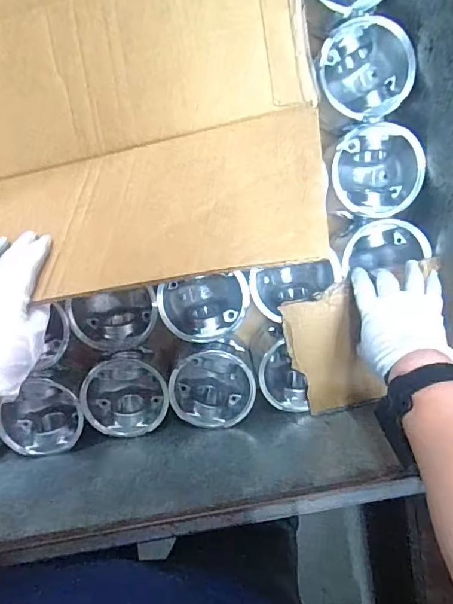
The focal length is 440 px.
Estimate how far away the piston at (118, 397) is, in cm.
60.6
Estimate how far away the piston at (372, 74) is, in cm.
54.9
